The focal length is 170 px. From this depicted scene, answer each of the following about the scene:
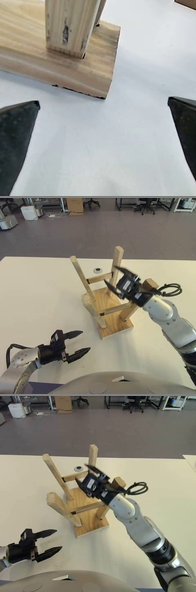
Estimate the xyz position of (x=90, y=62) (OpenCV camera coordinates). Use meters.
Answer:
(-0.007, -0.035, 0.161)

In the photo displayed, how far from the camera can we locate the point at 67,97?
0.518 ft

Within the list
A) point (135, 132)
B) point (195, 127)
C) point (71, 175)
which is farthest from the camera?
point (135, 132)

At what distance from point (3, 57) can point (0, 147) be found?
11.5cm

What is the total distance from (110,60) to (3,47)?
0.099m

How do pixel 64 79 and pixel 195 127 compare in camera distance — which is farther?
pixel 64 79

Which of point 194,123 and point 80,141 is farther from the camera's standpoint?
point 80,141

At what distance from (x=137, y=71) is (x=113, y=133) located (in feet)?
0.357

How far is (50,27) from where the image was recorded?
0.142 metres

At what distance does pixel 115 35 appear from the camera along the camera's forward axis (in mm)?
214

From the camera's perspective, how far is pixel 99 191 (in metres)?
0.106

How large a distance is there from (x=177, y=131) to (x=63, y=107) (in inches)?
3.68

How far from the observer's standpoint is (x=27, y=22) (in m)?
0.181

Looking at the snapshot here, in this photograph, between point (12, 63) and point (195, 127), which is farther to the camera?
point (12, 63)

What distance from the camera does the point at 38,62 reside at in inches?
5.84

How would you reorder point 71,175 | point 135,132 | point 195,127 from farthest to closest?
point 135,132 > point 71,175 > point 195,127

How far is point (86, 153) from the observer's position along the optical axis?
0.122 meters

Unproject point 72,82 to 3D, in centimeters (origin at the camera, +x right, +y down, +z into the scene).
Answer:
(-2.4, -1.5, 15.7)

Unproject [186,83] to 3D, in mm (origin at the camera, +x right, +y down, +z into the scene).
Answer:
(118, -20, 225)

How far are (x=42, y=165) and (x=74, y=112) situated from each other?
0.051 meters

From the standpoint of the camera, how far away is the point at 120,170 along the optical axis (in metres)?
0.119

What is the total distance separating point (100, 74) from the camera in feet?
0.496

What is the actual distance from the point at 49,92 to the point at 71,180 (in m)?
0.081
